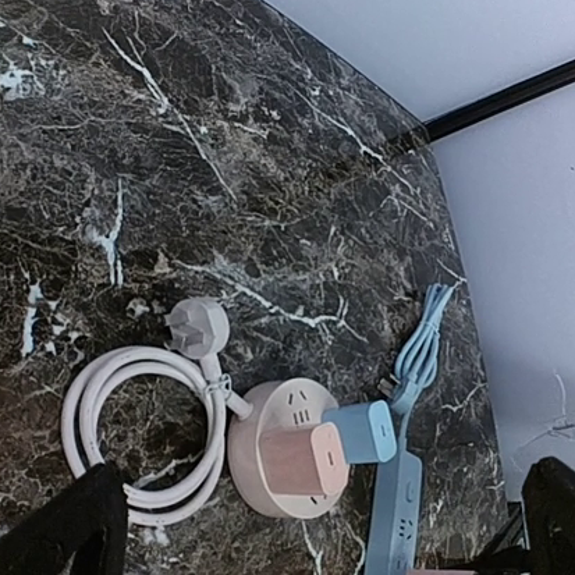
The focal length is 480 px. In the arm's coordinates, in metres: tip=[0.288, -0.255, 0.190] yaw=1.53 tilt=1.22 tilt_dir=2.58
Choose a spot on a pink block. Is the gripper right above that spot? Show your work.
Pink block: at (302, 460)
Spot straight below the gripper: (33, 472)
Gap right in the image ≈ 0.130 m
Gap up in the image ≈ 0.023 m
Image right, in the arm's axes = (cos(yaw), sin(yaw)) = (cos(1.53), sin(1.53)) = (0.041, 0.999)
Image up, in the arm's axes = (-sin(yaw), cos(yaw)) = (-0.999, 0.041)
Move = gap right · image right + gap up · image up = 0.130 · (0.041, 0.999) + 0.023 · (-0.999, 0.041) = (-0.018, 0.131) m
Target = tip + move = (0.288, -0.255) + (-0.018, 0.131) = (0.270, -0.124) m
Length of the move = √((-0.018)² + 0.131²) = 0.132 m
Lined up (within 0.02 m)? 0.132 ≥ 0.02, so no
